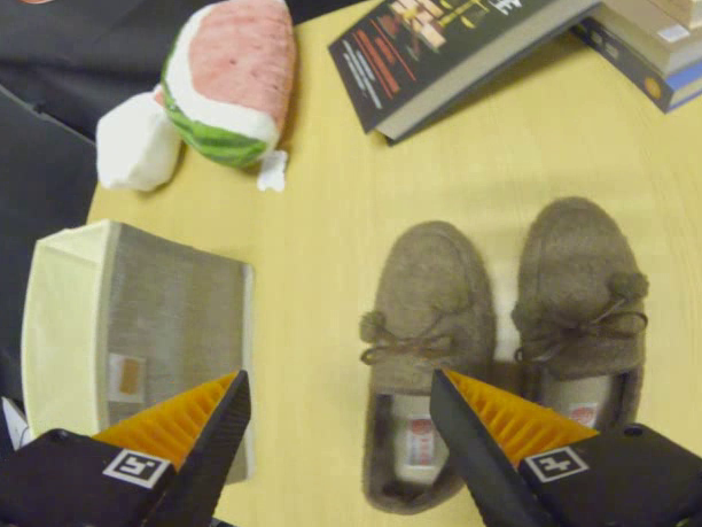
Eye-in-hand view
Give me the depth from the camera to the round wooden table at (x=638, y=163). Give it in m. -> 0.229 m
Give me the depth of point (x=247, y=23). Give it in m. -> 0.341 m
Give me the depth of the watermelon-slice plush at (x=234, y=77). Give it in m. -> 0.318 m
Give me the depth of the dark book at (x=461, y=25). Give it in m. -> 0.246 m
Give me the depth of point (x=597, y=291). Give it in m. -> 0.166 m
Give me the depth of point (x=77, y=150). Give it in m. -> 0.791 m
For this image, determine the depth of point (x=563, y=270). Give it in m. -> 0.181 m
